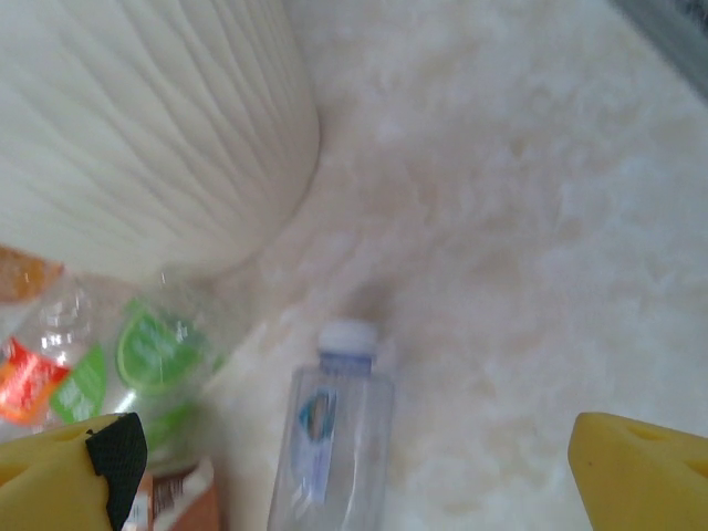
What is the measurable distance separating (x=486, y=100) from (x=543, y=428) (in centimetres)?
22.1

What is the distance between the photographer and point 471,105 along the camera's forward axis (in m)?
0.311

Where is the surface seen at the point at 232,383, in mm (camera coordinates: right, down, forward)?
(-77, 72, 277)

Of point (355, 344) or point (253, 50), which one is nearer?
point (253, 50)

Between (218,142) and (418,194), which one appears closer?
(218,142)

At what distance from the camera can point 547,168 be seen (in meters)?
0.283

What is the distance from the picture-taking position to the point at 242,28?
0.632 ft

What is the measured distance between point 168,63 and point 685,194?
0.288 m

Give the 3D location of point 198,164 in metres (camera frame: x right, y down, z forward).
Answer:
(-0.075, -0.051, 0.210)

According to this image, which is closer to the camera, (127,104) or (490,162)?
(127,104)

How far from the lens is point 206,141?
0.667 feet

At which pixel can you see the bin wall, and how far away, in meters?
(145,122), 0.174 meters

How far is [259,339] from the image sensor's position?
0.931ft

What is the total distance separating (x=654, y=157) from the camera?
0.270 meters

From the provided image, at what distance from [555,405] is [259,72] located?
9.16 inches

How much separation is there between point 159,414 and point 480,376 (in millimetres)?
183

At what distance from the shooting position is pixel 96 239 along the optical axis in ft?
0.717

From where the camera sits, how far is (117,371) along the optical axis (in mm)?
232
